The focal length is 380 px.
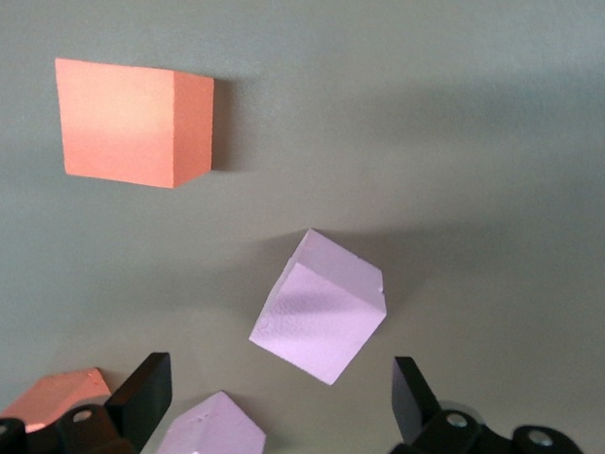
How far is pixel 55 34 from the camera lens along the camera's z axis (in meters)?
0.243

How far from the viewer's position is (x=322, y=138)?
0.246 m

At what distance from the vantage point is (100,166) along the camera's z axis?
0.672 ft

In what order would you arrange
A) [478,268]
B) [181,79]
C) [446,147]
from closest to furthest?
[181,79], [446,147], [478,268]

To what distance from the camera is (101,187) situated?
27.2cm

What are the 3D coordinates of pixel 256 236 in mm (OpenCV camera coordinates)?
(-33, 7, 272)

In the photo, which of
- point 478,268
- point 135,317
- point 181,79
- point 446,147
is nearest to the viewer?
point 181,79

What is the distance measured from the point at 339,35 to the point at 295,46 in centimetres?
2.7

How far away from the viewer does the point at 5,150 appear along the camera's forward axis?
0.271 m

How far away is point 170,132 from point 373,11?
13.6 cm

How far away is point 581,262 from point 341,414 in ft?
0.707

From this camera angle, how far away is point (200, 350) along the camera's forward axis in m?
0.308

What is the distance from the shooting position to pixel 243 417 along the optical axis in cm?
32.0

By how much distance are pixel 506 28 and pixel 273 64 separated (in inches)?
5.42

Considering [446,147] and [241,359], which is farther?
[241,359]

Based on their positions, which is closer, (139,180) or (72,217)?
(139,180)

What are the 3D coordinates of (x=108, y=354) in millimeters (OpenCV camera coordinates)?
(-165, 108, 318)

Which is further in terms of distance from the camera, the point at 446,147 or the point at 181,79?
the point at 446,147

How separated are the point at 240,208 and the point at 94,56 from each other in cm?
13.5

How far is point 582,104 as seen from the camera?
0.225m

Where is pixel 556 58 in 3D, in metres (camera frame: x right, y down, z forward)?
(0.149, -0.098, 0.219)

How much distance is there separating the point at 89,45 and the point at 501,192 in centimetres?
28.3

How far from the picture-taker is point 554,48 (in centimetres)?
21.8
